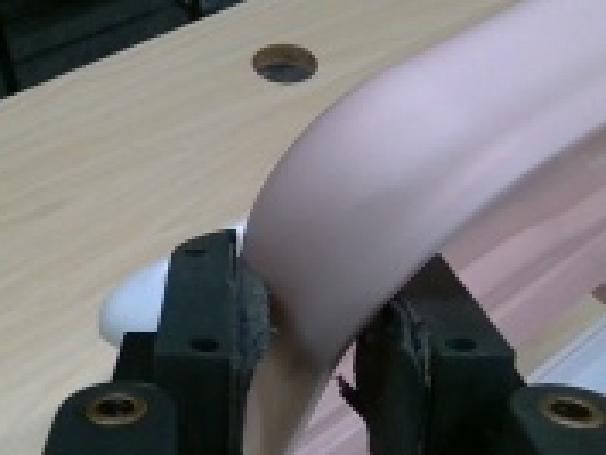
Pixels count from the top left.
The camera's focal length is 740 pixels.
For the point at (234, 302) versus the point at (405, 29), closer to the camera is the point at (234, 302).
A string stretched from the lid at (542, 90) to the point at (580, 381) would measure 216 millimetres.
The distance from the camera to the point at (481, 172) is 87 millimetres.
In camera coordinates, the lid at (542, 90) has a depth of 91 millimetres.
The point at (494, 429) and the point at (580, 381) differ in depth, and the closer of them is the point at (494, 429).
